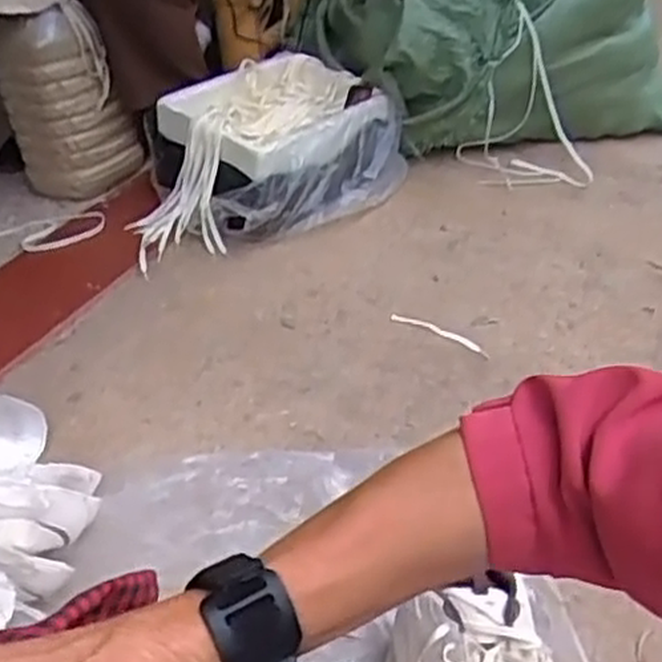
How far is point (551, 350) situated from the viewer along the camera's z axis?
125.3cm

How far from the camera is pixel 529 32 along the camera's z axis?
1.544 meters

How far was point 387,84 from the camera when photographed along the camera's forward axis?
153.0 centimetres

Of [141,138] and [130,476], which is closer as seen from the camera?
[130,476]

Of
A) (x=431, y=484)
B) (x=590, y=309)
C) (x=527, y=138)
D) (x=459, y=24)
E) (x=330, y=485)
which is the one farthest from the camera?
(x=527, y=138)

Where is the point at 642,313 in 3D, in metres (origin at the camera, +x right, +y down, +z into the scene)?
(0.469, -0.027, 1.295)

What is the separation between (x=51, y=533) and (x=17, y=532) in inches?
1.20

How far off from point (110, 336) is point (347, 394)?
0.339 metres

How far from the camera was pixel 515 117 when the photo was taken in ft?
5.394

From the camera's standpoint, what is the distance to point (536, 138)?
1.697m

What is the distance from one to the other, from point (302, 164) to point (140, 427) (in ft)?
1.716

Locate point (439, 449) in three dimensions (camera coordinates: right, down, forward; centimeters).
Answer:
(5.0, 5.5, 40.2)

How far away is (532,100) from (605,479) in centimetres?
138.2

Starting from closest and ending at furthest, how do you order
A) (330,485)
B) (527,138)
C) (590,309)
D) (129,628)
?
(129,628) → (330,485) → (590,309) → (527,138)

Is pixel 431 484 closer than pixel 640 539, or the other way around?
pixel 640 539

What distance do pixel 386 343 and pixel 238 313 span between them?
0.745 ft

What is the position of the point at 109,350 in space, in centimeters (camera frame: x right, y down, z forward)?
(-30.2, 2.6, 120.7)

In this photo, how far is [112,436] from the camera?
109.6 cm

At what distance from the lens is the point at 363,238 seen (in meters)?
1.479

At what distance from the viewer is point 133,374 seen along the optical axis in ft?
3.890

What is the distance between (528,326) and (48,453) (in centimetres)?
69.2

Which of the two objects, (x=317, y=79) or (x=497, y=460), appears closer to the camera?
(x=497, y=460)

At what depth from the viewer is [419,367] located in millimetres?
1225
